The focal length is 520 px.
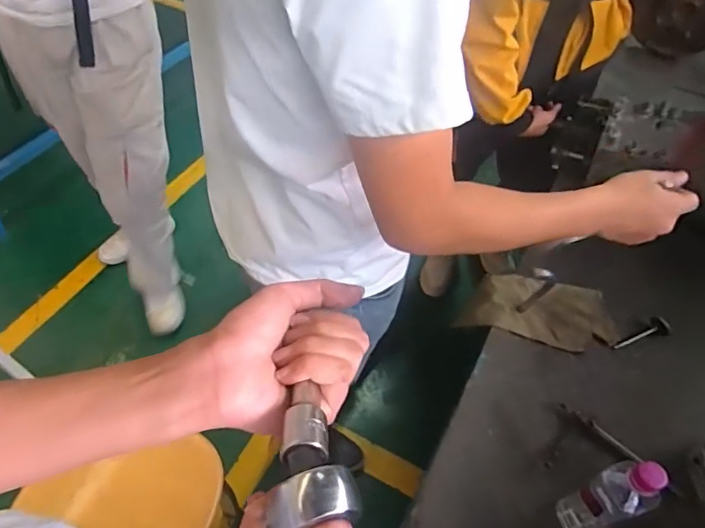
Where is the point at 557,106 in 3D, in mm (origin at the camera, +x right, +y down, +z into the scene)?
(448, -346, 1198)

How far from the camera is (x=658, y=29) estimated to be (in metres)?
1.527

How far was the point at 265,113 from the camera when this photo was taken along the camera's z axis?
0.555 metres

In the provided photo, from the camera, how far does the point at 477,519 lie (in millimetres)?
742

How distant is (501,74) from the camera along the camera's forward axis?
1.107m

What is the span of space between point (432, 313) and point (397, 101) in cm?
145.6

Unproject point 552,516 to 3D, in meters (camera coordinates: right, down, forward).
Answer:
(0.278, 0.354, 0.751)

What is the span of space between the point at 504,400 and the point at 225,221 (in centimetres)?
53.6

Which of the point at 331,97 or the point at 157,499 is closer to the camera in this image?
the point at 331,97

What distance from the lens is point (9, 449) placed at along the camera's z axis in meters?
0.298

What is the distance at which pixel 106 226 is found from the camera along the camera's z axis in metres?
2.283

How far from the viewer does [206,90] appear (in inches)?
28.17

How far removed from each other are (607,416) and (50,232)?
2235mm

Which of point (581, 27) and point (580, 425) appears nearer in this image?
point (580, 425)

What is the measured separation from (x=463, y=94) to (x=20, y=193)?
221.2cm

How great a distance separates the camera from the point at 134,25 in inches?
45.15

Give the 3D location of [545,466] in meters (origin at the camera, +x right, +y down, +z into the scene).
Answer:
(0.285, 0.302, 0.798)

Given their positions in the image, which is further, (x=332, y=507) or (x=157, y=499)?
(x=157, y=499)

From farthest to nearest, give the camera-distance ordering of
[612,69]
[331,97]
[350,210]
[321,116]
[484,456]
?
1. [612,69]
2. [484,456]
3. [350,210]
4. [321,116]
5. [331,97]

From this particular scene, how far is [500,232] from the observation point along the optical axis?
0.569 m

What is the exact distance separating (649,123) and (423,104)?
0.860m

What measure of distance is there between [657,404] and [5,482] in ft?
2.953

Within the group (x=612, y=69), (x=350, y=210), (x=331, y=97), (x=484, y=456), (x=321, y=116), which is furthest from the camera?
(x=612, y=69)
